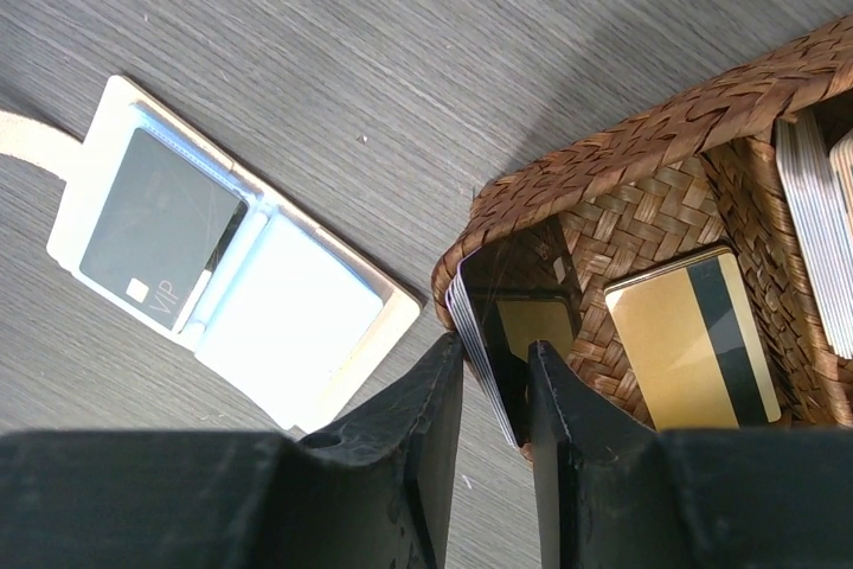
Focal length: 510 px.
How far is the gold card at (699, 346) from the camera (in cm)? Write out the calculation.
Actual size ≈ 5.3 cm
Edge pixels: (631, 367), (756, 330)
Size in pixels = sqrt((756 - 631)^2 + (367 - 330)^2) = 130 px
Distance = focal length * actual size / size in pixels = 510 * 5.3 / 130 = 20.8 cm
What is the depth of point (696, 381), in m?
0.223
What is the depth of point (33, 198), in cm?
24.0
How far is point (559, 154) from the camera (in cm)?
19.3
